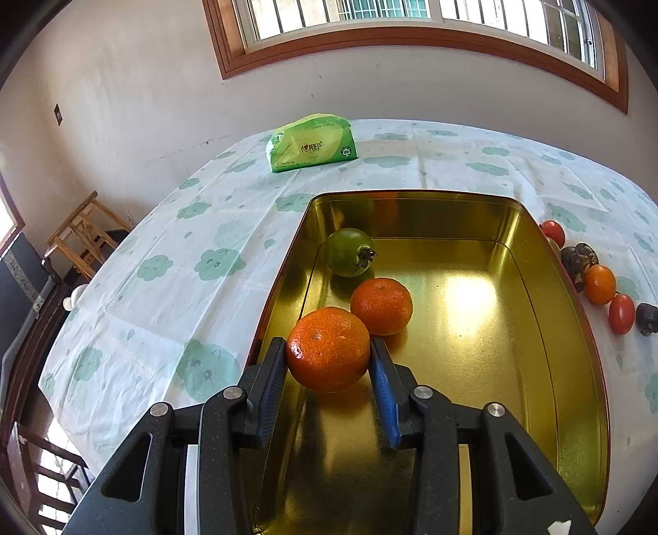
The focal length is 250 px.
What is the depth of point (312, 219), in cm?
18.6
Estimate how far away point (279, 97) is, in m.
0.702
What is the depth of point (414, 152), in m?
0.352
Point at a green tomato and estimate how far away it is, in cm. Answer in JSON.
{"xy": [348, 252], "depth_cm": 17.4}
